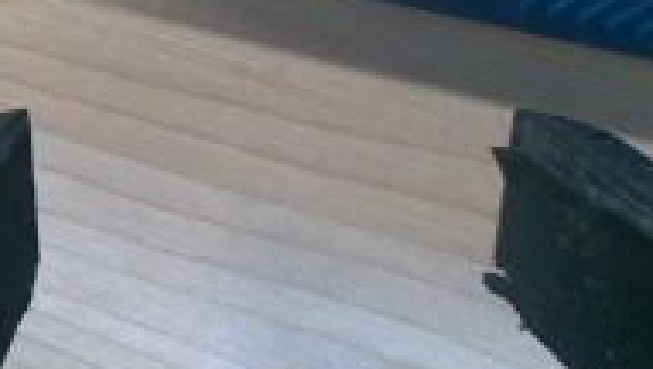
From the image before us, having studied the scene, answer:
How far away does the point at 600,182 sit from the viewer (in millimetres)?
78

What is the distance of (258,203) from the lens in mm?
159

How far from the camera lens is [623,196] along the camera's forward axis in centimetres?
7.6

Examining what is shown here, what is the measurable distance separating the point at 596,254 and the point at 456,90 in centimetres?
10.4

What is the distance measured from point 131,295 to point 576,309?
9.0 centimetres

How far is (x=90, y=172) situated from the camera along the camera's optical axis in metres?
0.16

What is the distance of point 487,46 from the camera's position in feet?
0.61

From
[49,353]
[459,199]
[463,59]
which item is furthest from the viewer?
[463,59]

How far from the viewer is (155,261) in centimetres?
14.9

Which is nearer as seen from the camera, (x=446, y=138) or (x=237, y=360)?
(x=237, y=360)

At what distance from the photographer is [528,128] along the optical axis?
0.09 metres

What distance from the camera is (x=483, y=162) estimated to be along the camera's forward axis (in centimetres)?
16.7

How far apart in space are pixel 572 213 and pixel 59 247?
0.11 meters

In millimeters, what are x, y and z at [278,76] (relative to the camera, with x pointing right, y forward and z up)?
(-12, 177, 26)

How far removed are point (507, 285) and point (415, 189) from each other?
7.3 centimetres

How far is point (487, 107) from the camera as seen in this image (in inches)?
6.90

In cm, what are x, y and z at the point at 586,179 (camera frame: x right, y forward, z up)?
(2.5, 7.9, 0.1)

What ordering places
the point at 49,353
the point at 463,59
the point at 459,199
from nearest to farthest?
the point at 49,353 → the point at 459,199 → the point at 463,59

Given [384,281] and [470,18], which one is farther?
[470,18]

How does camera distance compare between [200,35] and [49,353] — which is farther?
[200,35]

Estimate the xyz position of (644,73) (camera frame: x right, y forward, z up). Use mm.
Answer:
(72, 183, 26)

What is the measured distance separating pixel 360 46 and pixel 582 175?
111 millimetres
